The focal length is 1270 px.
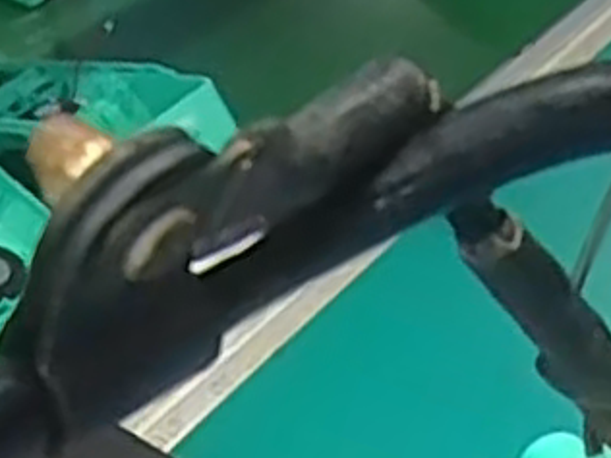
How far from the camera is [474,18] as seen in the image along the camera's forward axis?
0.916m

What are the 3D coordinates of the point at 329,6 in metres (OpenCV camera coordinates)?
(0.018, -0.163, 0.930)

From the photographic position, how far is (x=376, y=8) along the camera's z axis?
3.033 ft

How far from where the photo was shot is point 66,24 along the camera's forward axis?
2.743 feet

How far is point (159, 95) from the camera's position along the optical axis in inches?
27.16

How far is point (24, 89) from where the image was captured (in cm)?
71.5

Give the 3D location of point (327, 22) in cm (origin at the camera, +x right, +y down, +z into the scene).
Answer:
(1.6, -15.2, 93.6)

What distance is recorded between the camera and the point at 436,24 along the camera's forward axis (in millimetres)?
904

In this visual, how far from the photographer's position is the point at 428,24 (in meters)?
0.913

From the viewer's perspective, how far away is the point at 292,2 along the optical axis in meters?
0.937

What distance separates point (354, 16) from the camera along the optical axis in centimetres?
93.2

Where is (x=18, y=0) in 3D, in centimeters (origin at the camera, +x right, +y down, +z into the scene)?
(-19.0, -15.1, 83.0)
